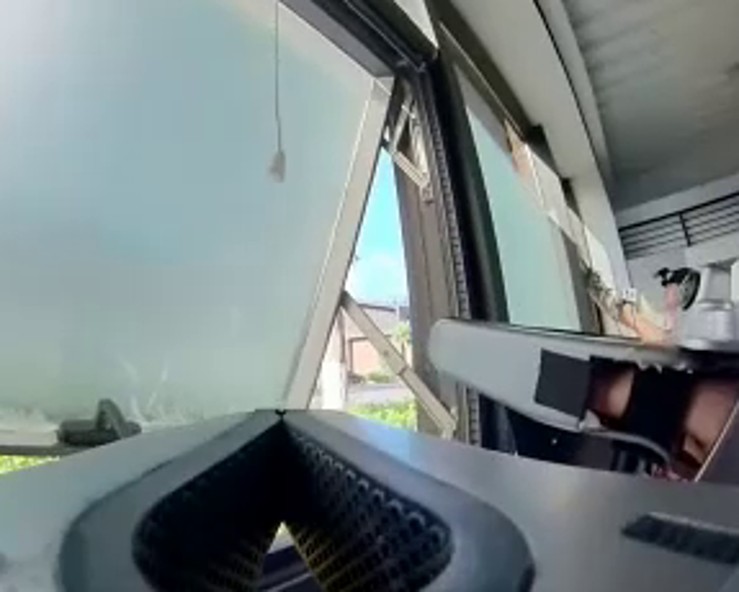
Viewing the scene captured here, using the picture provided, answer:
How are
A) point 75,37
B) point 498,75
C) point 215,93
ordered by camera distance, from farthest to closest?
point 498,75 → point 215,93 → point 75,37

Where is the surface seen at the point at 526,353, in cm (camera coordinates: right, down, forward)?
(5.9, 2.2, 15.1)

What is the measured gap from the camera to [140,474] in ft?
0.233

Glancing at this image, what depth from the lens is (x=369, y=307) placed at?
738mm

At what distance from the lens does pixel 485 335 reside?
0.164m

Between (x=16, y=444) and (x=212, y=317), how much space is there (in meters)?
0.332

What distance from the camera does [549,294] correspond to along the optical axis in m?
1.728

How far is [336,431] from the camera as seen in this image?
10.3 cm

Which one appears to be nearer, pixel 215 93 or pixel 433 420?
pixel 215 93

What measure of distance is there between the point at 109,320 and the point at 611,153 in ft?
12.762

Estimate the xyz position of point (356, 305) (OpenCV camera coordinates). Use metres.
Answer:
(-0.023, 0.017, 0.739)

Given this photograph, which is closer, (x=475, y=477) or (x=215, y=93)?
(x=475, y=477)

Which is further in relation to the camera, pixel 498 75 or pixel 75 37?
pixel 498 75

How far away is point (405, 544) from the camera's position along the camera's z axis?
0.250ft

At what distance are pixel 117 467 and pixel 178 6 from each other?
0.578 meters

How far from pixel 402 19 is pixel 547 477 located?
756mm

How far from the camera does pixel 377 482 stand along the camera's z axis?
3.22 inches

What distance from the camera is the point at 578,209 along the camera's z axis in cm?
295.7

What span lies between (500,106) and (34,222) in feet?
6.852

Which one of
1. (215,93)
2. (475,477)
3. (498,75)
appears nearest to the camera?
(475,477)

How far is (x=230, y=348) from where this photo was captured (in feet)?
2.019

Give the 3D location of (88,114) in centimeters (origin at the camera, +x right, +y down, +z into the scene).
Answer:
(-33.2, -21.4, 35.3)

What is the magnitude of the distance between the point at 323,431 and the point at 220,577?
0.045 m
